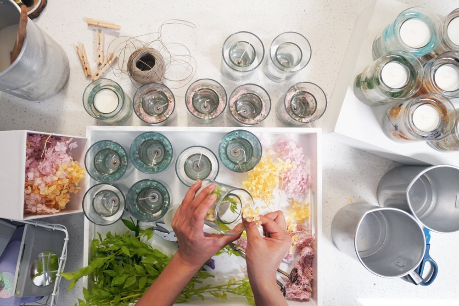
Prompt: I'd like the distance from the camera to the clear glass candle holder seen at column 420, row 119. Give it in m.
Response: It's 0.586 metres away.

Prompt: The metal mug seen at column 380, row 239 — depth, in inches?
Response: About 26.9 inches.

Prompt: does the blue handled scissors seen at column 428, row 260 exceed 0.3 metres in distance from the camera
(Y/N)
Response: Y.

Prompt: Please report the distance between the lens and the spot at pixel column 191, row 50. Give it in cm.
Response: It's about 72.3 centimetres away.

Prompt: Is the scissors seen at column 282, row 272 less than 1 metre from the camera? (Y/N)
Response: Y.

